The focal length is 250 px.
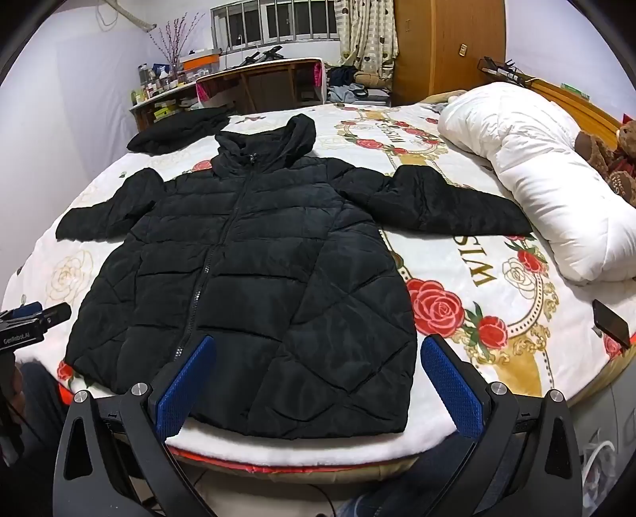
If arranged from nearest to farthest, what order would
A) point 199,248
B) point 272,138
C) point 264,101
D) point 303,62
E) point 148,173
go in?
point 199,248 → point 148,173 → point 272,138 → point 303,62 → point 264,101

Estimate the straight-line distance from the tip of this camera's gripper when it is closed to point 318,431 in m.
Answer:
0.11

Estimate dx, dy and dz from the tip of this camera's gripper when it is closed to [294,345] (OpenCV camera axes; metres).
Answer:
(-0.024, 0.043, 0.109)

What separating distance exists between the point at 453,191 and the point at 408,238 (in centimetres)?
17.8

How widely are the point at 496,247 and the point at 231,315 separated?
0.45 metres

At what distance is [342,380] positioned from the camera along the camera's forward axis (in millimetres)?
207

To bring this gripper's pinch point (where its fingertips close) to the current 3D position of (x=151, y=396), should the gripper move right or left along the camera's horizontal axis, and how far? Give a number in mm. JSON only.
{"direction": "left", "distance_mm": 56}

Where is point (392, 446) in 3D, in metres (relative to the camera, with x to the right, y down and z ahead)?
(0.071, 0.168, 0.175)

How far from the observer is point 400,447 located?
0.17m

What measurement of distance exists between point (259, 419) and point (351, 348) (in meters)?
0.11

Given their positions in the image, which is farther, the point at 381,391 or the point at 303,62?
the point at 303,62

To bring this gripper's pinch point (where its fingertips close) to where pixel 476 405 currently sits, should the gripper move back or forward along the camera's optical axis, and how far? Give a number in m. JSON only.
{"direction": "back", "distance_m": 0.072}

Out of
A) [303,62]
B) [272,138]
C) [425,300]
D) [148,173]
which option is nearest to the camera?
[425,300]

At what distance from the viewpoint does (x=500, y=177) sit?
49.2cm

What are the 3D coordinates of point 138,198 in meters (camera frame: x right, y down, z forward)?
(-0.384, -0.147, 0.410)

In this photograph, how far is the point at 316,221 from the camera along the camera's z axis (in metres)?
0.37

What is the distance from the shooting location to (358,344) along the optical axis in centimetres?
23.4

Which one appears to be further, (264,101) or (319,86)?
(264,101)

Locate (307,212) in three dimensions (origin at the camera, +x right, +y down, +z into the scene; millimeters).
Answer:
(-15, -86, 383)

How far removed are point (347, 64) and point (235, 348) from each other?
6.828 ft

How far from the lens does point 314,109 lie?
1.08 m

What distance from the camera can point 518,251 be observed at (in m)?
0.35

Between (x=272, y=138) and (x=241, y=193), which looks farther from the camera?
(x=272, y=138)

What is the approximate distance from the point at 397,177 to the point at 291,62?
1171 millimetres

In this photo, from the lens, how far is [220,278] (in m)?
0.29

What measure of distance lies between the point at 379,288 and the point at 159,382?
249 millimetres

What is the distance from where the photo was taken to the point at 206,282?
290 millimetres
